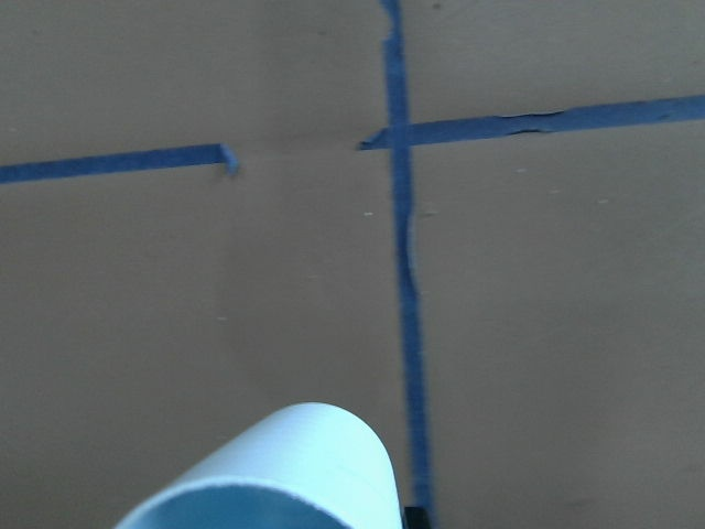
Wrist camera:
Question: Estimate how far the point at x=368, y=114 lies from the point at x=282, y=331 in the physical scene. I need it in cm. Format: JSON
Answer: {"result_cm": 11.3}

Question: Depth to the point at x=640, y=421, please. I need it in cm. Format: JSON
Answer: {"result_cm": 22.1}

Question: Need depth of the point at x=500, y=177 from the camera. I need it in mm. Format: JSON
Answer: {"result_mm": 230}

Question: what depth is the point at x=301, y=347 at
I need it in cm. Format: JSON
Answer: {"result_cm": 25.1}

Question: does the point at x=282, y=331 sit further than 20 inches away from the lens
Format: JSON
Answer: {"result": false}

